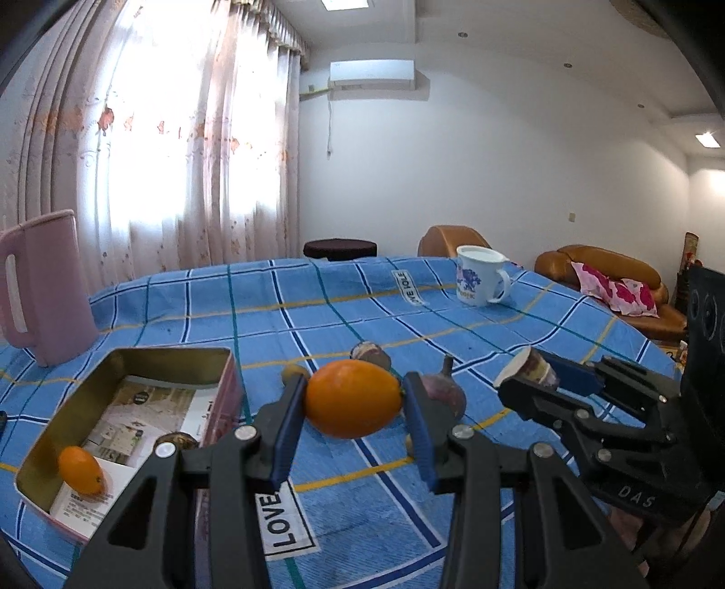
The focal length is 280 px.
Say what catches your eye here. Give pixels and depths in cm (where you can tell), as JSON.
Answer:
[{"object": "dark fruit", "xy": [175, 440]}, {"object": "open pink tin box", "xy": [227, 399], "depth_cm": 18.7}, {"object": "purple round fruit", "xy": [447, 392], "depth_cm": 19.3}, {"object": "small orange fruit", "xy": [82, 469]}, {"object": "pink kettle", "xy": [45, 290]}, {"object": "dark stool", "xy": [340, 249], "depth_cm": 210.6}]

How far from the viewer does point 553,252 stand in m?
2.15

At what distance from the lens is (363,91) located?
2.07 m

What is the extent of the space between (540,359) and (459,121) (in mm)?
2781

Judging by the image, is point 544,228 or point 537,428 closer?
point 537,428

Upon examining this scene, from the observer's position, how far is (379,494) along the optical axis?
0.492 feet

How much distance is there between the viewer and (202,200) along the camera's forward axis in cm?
120.7

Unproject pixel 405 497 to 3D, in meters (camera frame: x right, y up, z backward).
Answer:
(0.033, -0.121, -0.147)

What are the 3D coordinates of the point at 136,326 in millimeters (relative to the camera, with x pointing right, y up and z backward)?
(-350, -27, -344)

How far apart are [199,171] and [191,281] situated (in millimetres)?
1106

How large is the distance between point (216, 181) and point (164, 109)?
0.57 metres

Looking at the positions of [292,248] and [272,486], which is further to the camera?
[292,248]

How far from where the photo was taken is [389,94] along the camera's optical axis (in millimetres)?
2041

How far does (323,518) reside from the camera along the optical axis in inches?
5.19

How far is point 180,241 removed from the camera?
1.20 m

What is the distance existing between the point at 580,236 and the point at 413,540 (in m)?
3.29

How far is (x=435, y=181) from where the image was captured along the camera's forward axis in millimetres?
2305

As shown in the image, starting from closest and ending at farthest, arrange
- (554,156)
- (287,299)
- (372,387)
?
(372,387), (287,299), (554,156)
